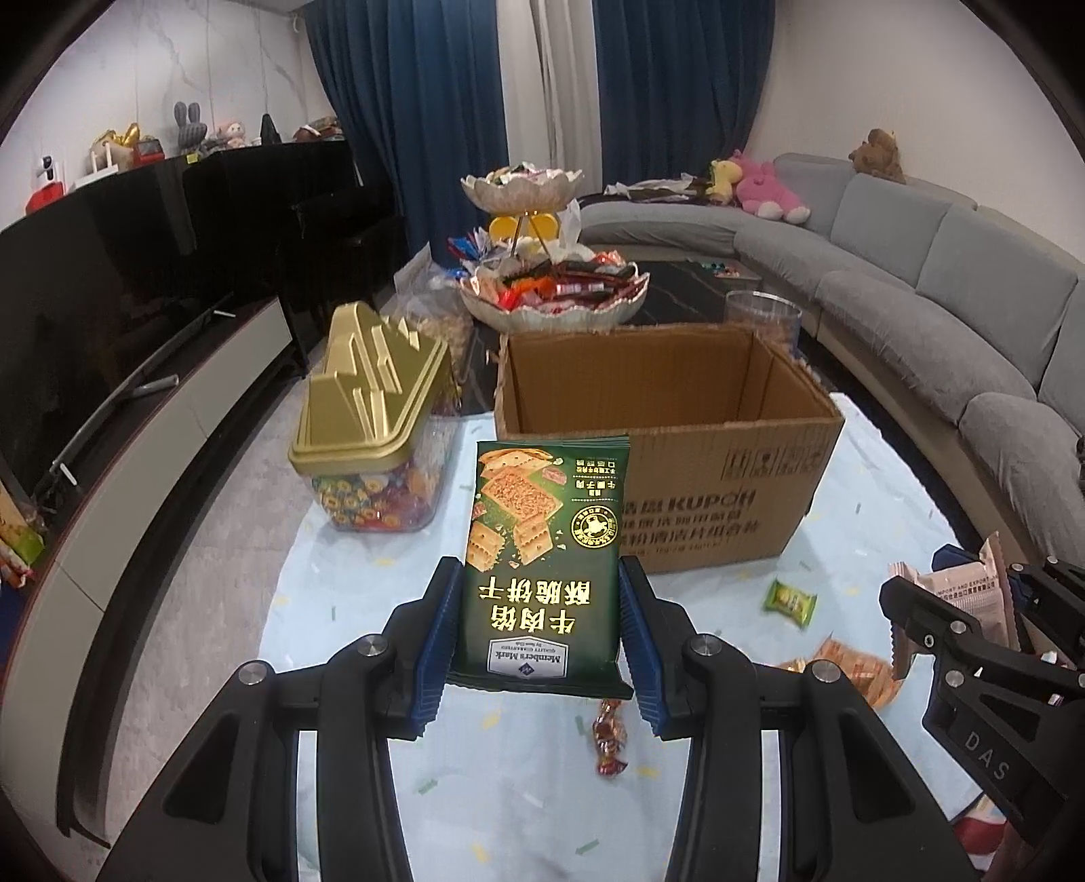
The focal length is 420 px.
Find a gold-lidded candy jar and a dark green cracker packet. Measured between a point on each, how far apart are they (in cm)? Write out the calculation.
Gold-lidded candy jar: at (373, 427), depth ≈ 32.4 cm
Dark green cracker packet: at (546, 555), depth ≈ 11.5 cm
Difference in the image plane ≈ 14.8 cm
Depth difference = 32.4 − 11.5 = 20.9 cm
Straight-line distance = √(difference in the image plane² + depth difference²) = √(14.8² + 20.9²) = 25.6 cm
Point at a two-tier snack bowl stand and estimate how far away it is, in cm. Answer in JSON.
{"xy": [542, 285], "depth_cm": 53.9}
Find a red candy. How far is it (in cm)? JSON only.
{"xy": [610, 735], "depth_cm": 21.9}
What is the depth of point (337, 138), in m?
1.806
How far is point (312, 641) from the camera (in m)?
0.293
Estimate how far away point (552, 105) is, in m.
1.776
